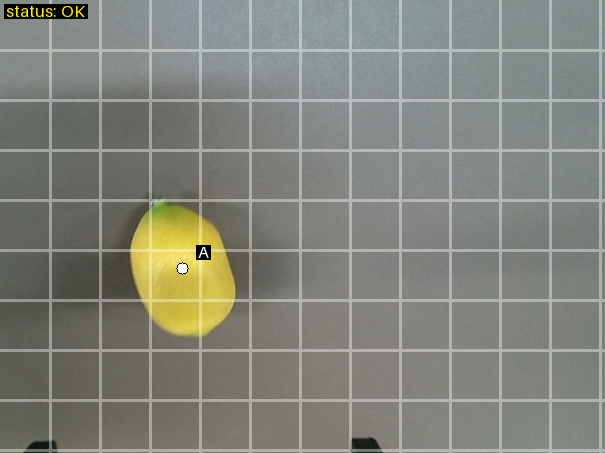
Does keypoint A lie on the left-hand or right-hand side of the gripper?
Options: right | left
left
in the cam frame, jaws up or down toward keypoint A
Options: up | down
up
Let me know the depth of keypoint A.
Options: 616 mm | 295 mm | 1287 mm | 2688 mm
295 mm
